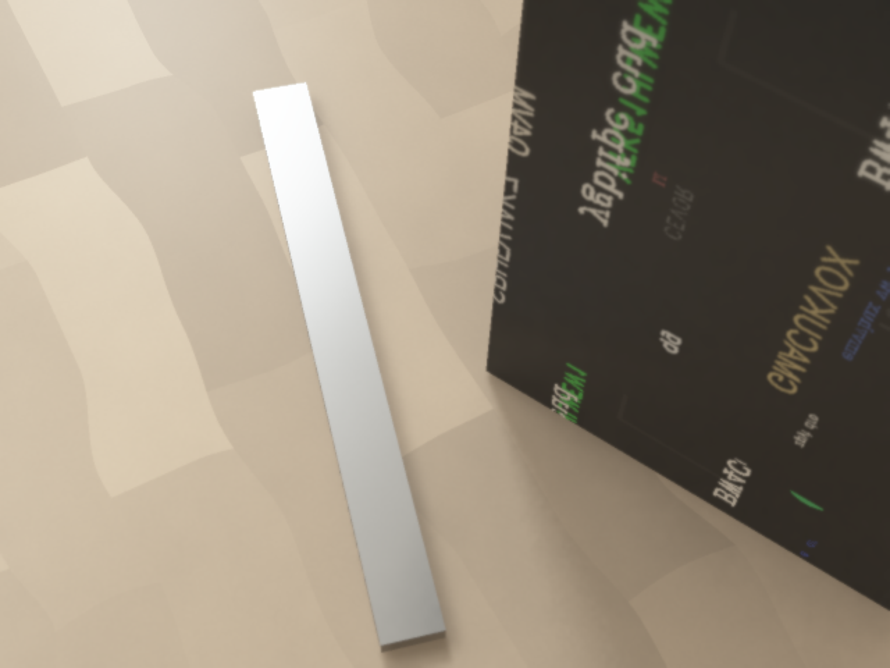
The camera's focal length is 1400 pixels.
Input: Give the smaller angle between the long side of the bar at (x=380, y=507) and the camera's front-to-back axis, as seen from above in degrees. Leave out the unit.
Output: 16
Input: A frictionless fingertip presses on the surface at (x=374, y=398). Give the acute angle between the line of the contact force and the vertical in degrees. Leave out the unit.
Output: 0
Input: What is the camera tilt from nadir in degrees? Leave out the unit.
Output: 31
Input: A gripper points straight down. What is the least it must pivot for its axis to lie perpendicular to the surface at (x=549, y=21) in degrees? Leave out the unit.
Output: 90
